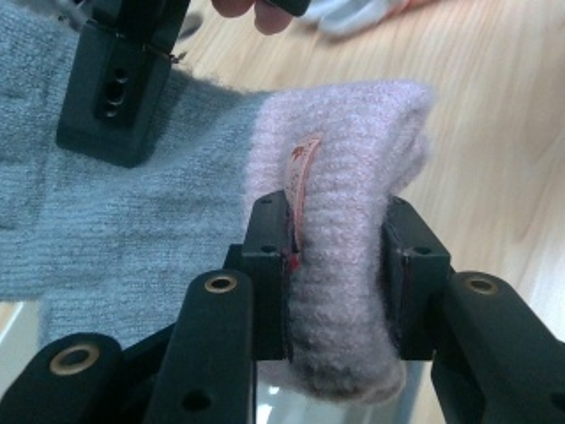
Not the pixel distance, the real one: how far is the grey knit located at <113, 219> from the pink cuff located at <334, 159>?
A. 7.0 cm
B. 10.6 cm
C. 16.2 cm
A. 7.0 cm
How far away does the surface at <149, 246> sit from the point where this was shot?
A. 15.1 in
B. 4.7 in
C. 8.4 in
B. 4.7 in
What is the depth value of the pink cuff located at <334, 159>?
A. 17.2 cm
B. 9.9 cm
B. 9.9 cm
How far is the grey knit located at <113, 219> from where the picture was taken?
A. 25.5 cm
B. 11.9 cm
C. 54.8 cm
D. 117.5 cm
B. 11.9 cm
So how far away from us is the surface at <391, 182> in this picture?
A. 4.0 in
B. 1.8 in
A. 4.0 in
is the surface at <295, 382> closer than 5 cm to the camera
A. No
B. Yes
A. No
